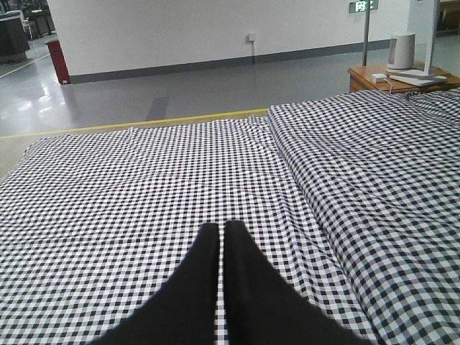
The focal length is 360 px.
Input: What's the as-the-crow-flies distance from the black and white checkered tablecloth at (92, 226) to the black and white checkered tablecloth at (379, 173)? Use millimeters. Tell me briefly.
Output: Close to 722 millimetres.
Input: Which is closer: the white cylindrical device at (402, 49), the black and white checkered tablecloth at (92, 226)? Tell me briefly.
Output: The black and white checkered tablecloth, it seems.
